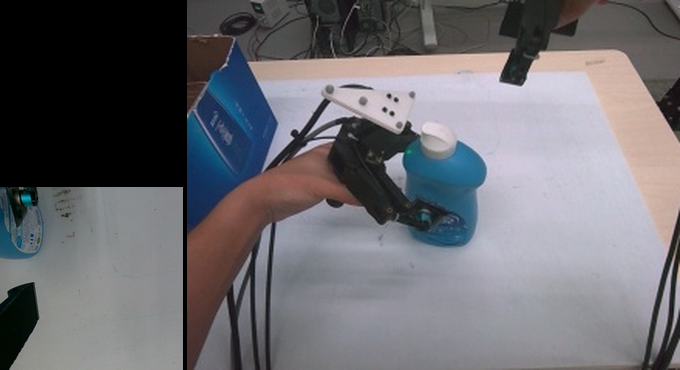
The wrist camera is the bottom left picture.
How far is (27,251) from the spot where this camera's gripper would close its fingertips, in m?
0.163

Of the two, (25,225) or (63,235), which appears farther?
(63,235)

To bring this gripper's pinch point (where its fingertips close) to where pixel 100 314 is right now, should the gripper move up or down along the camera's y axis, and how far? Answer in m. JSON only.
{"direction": "down", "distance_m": 0.057}

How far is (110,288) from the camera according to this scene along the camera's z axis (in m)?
0.283

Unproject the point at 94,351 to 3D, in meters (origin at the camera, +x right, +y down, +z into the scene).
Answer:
(0.005, 0.134, 0.304)

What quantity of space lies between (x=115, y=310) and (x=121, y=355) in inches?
3.38

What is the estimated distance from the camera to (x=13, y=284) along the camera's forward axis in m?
0.293

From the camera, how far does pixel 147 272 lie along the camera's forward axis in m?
0.275

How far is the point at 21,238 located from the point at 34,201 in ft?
0.198

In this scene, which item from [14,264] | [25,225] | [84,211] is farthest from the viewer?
[14,264]

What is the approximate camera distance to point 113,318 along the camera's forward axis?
0.956 ft

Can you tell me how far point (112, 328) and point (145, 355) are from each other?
0.079m

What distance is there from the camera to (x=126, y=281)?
0.917ft

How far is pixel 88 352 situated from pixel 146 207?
26.8 centimetres

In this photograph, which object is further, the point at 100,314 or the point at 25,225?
the point at 100,314

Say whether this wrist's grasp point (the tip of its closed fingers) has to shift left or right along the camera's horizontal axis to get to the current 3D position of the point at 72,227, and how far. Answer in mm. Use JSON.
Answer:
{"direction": "left", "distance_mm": 43}

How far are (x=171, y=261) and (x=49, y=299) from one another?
0.217m

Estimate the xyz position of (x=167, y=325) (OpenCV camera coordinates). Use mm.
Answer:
(134, 83, 287)

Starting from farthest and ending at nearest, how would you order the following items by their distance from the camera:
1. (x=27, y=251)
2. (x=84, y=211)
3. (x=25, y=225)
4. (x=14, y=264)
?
(x=14, y=264) > (x=84, y=211) > (x=27, y=251) > (x=25, y=225)

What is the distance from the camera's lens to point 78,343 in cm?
30.3

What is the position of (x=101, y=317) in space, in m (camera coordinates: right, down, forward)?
(0.018, 0.069, 0.293)

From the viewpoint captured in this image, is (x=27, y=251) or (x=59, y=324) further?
(x=59, y=324)

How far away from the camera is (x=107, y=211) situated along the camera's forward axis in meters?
0.263

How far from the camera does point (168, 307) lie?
0.282m

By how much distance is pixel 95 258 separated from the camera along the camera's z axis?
27.6cm

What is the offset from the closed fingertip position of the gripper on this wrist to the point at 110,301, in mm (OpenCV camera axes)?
(22, 34, 175)

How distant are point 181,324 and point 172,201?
0.679ft
